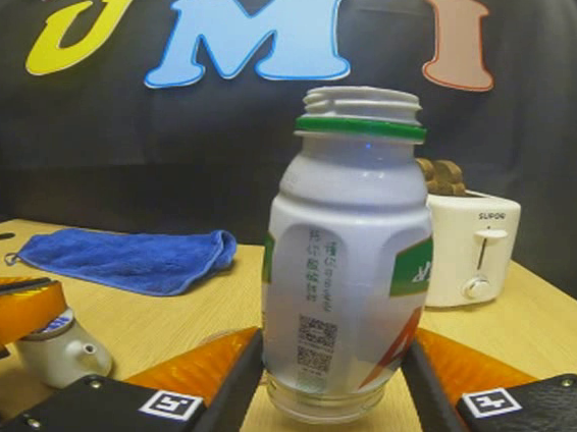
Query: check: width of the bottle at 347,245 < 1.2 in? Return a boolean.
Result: false
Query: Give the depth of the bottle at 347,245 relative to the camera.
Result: 8.7 cm
